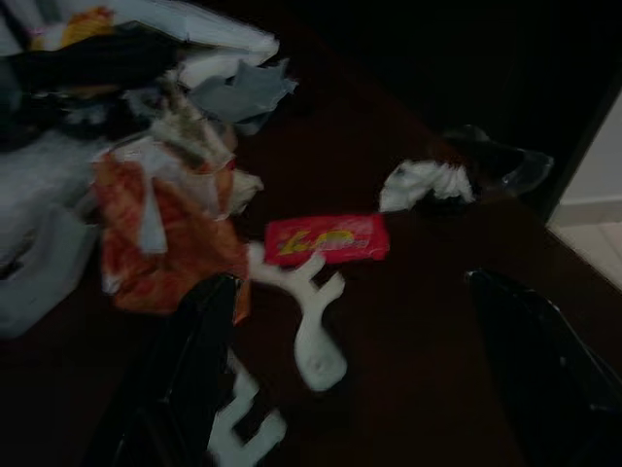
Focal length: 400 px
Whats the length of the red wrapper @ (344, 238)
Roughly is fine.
0.08 metres.
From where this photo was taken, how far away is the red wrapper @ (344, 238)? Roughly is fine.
0.25 metres.
